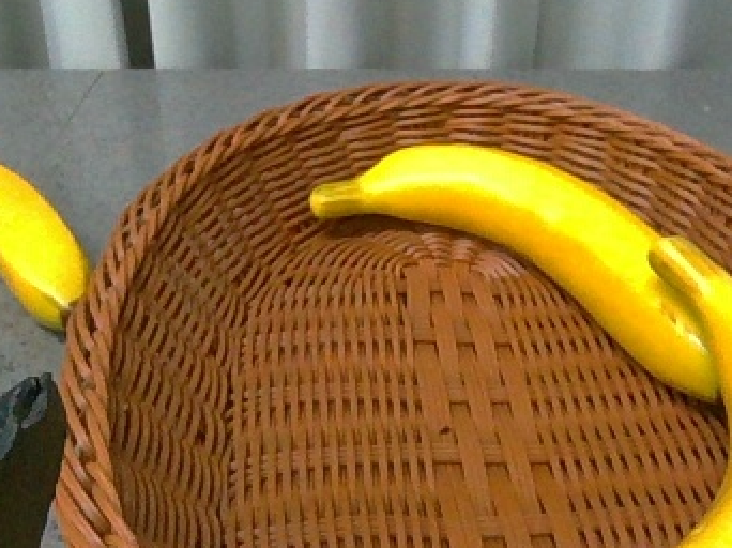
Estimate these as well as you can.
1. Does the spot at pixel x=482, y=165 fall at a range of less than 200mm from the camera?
No
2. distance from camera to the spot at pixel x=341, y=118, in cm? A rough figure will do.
About 40cm
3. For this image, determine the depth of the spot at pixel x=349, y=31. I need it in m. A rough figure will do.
About 0.62m
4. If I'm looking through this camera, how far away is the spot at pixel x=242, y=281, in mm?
About 357mm
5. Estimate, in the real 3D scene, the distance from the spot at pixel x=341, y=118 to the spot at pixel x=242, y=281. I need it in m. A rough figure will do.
About 0.10m
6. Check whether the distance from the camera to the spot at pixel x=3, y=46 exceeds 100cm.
No
